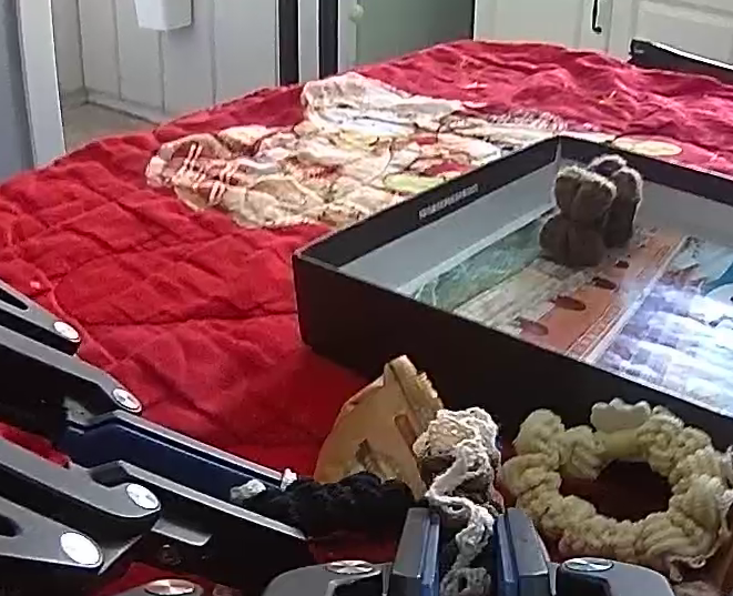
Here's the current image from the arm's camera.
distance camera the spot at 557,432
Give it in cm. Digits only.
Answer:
24.2
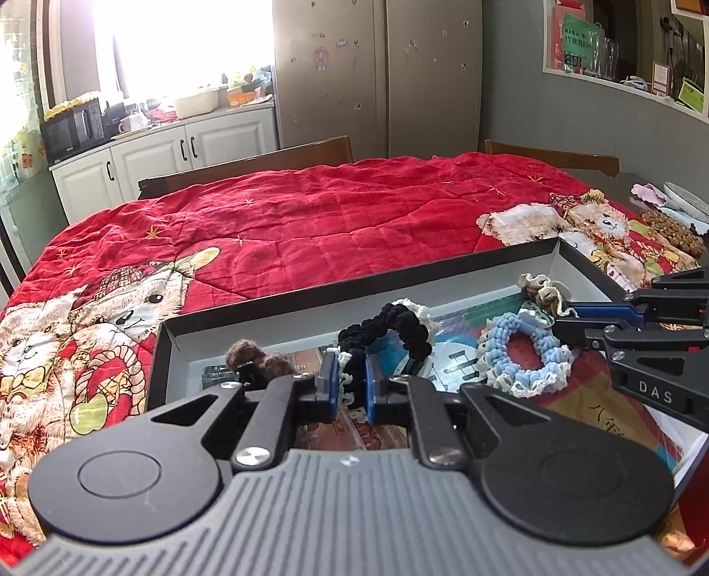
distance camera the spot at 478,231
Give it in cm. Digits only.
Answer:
33.9
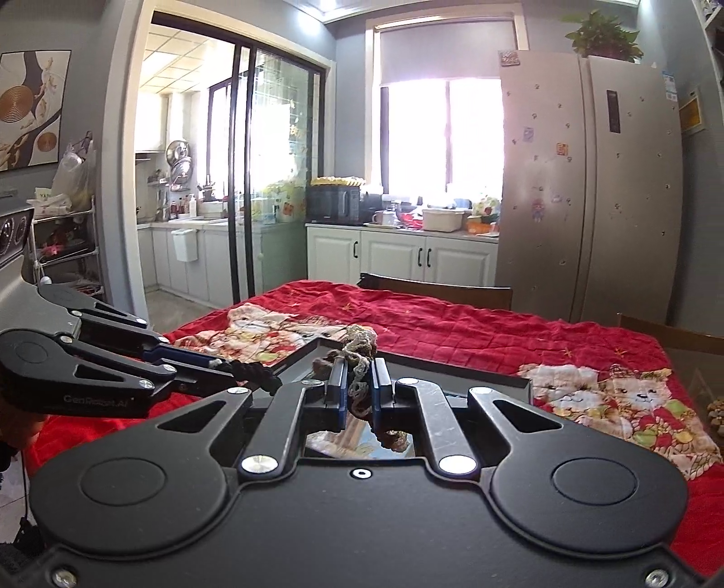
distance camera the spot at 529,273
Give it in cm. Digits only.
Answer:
138.1
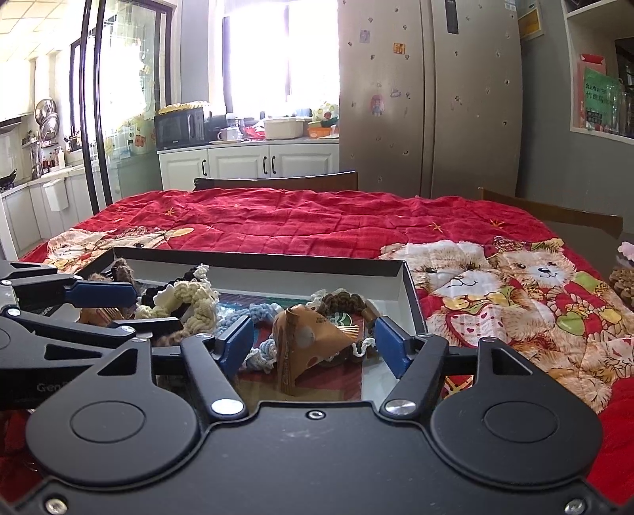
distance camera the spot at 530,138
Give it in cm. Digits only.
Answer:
107.8
